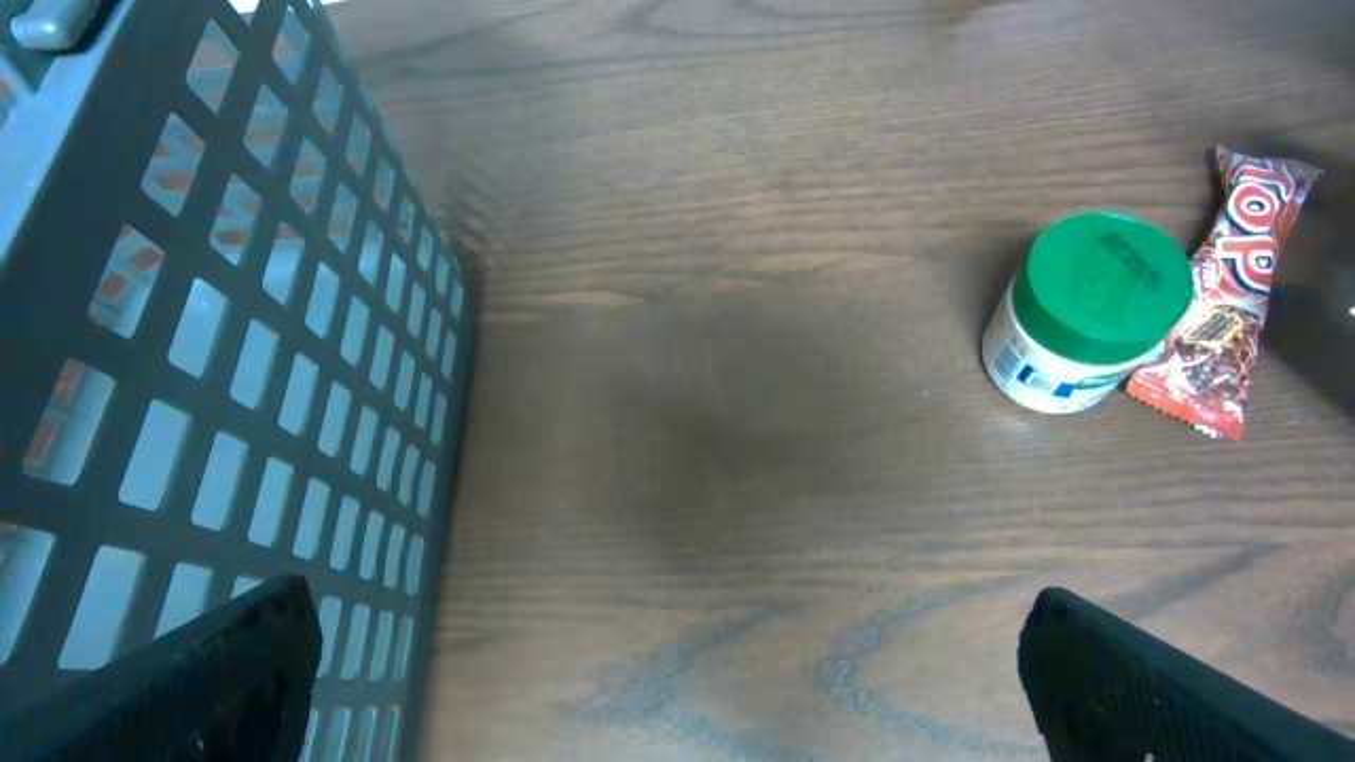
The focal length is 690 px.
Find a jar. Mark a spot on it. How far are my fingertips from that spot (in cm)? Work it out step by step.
Where the fingertips would meet: pixel (676, 625), depth ≈ 9.5 cm
Jar: pixel (1097, 295), depth ≈ 28.8 cm
Forward = object depth − fingertip depth = 28.8 − 9.5 = 19.3 cm
Right of the fingertips ≈ 17.5 cm
Down from the fingertips ≈ -7.0 cm
Straight-line distance = √(forward² + right² + down²) = √(19.3² + 17.5² + (-7.0)²) = 27.0 cm
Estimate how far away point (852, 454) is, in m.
0.36
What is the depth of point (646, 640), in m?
0.34
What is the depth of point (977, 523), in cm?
33.8
